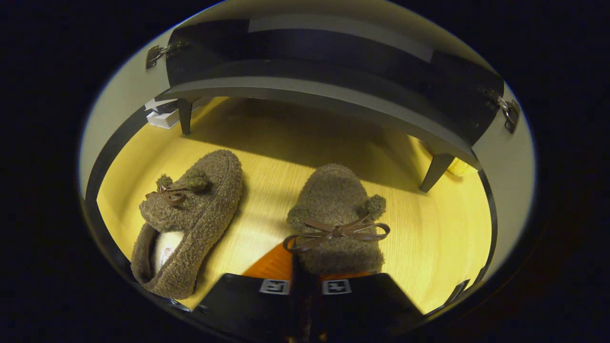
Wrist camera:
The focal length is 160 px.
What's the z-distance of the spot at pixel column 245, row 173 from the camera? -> 19.6 centimetres.
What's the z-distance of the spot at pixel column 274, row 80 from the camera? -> 13.5 centimetres.
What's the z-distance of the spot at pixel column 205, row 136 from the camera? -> 22.9 centimetres.
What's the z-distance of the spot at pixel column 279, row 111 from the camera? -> 30.0 centimetres.
